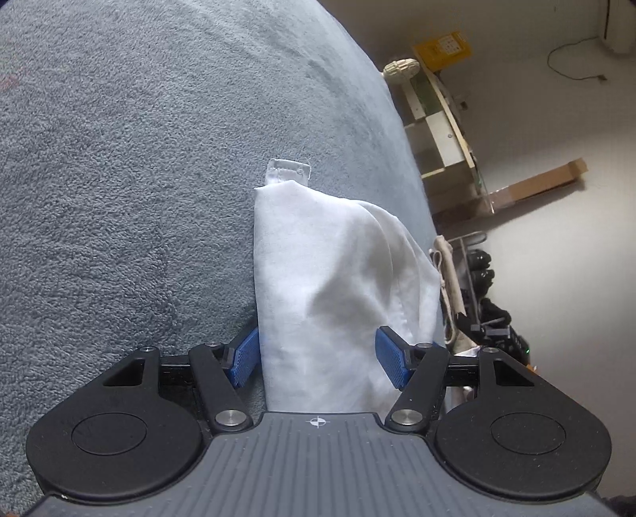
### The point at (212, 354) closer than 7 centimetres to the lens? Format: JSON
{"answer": false}

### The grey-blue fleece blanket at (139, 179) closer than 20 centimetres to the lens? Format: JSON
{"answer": true}

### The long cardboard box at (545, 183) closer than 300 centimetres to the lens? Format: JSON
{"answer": true}

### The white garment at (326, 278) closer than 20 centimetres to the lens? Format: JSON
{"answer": true}

